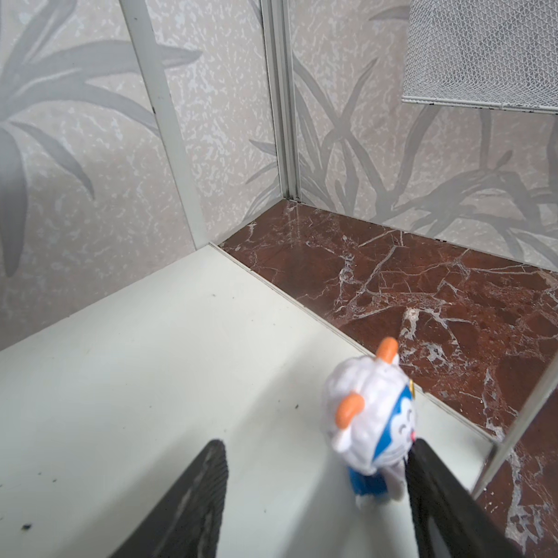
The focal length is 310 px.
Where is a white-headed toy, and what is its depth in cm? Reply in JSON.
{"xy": [369, 390], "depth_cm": 8.5}
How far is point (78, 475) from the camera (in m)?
0.114
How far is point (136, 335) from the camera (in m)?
0.162
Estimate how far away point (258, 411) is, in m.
0.130
